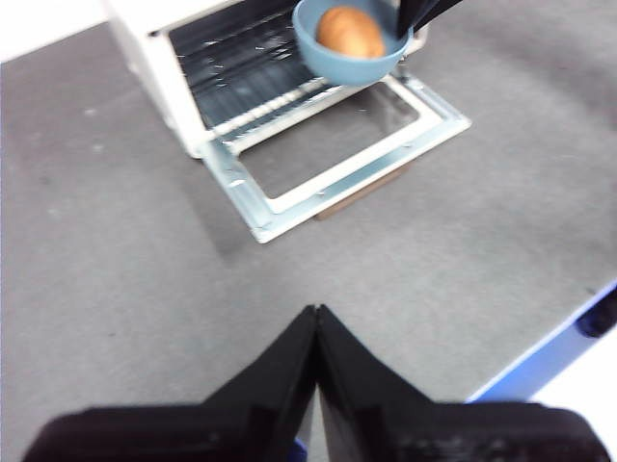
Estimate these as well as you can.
Work out how far the potato at column 348, row 32 is from the camera's viewpoint. Tell me briefly. About 43.5 cm.
lateral offset of the potato at column 348, row 32 from the gripper fingers? Tell me briefly. Around 3.1 cm to the right.
From the tips of the fingers, how far forward along the approach axis is the bowl at column 346, row 64? Tell me briefly. About 34.9 cm, forward only.
lateral delta fingertips to the bowl at column 346, row 64
Tell me briefly. 2.9 cm to the right, approximately.
In the robot's wrist image, does the tool tip move up or down to aim at the potato at column 348, row 32? Tell me briefly. Should be up.
